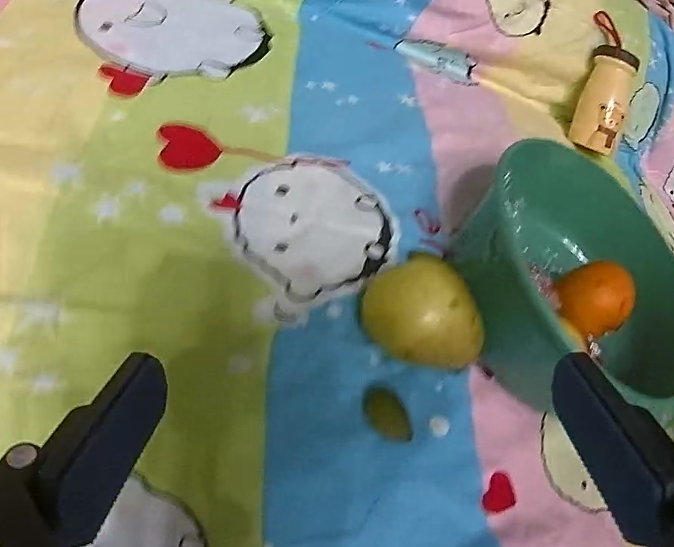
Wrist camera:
The estimated depth of point (645,156) from the camera is 25 inches.
Ranking point (530,416) and point (309,143) by depth, the farther comes out as point (309,143).
Point (334,514) lies at roughly 8 inches from the camera.
Looking at point (641,156) and point (452,154), the one further back is point (641,156).
